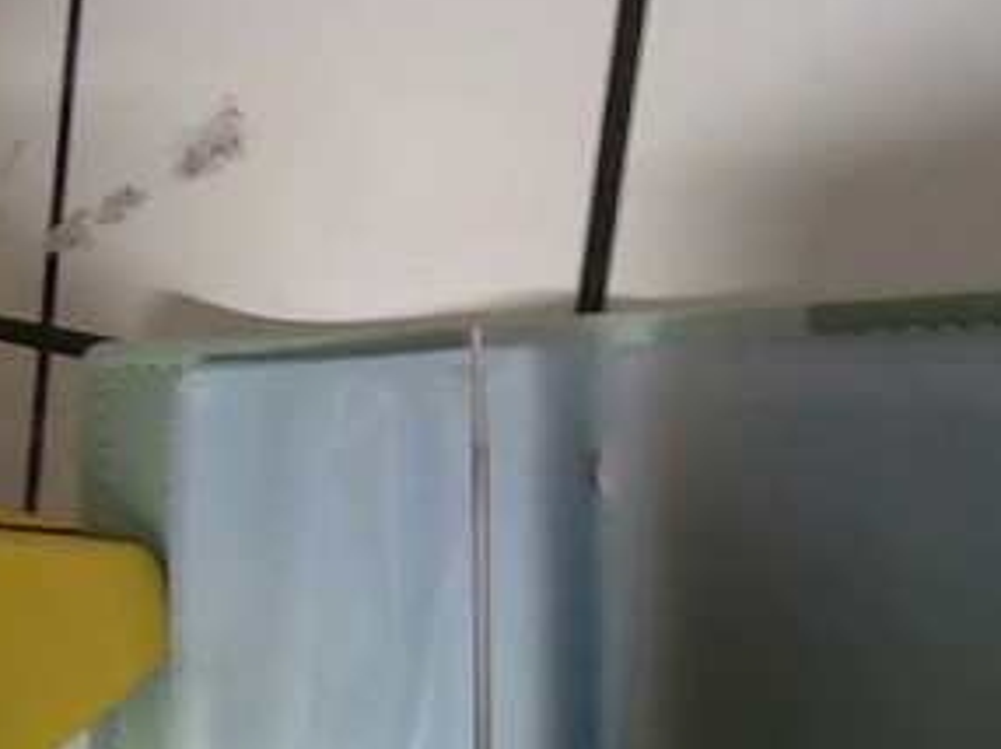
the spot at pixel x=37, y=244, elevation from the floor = 0.0 cm
